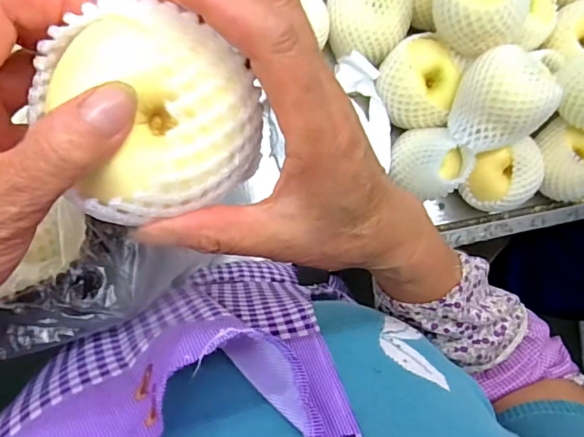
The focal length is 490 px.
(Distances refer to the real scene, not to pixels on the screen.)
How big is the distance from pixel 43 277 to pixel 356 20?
1.279ft

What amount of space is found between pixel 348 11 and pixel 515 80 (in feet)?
0.605

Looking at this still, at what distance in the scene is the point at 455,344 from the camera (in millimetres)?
303

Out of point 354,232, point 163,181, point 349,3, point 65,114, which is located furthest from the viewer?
point 349,3

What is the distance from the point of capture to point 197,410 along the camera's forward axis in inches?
8.92

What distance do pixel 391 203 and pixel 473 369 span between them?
157 mm

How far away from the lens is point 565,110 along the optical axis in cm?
51.4

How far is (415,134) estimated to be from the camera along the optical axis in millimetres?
525

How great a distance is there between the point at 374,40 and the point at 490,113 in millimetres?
147

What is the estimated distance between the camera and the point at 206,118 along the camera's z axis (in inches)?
7.35

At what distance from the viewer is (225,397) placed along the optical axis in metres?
0.231

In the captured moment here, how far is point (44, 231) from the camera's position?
0.271 metres

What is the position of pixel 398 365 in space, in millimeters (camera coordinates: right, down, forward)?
(52, 72, 234)

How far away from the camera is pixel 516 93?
1.459ft

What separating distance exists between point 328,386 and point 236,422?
0.044m

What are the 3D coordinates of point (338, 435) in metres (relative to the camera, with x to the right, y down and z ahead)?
(0.019, 0.089, 0.196)

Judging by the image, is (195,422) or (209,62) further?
(195,422)

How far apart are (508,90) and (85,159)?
401mm

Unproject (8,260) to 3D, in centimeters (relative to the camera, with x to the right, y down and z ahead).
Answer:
(-10.1, 1.5, 18.1)

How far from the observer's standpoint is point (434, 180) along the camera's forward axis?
496 mm

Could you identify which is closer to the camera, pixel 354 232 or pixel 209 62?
pixel 209 62

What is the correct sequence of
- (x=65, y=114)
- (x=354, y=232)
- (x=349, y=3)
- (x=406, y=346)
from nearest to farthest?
(x=65, y=114), (x=354, y=232), (x=406, y=346), (x=349, y=3)

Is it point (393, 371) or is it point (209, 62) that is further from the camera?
point (393, 371)
